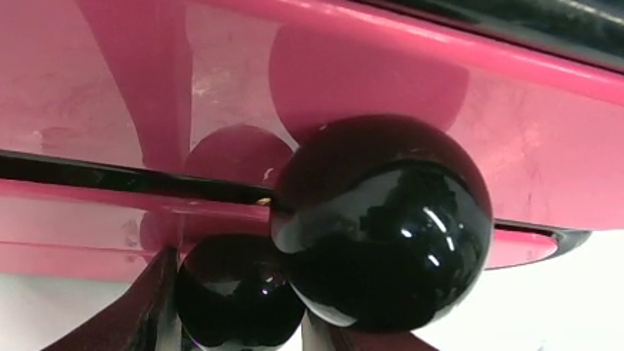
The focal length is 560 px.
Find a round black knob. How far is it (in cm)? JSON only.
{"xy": [381, 206], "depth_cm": 7.1}
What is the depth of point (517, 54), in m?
0.067
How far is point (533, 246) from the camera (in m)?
0.138
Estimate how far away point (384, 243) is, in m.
0.072
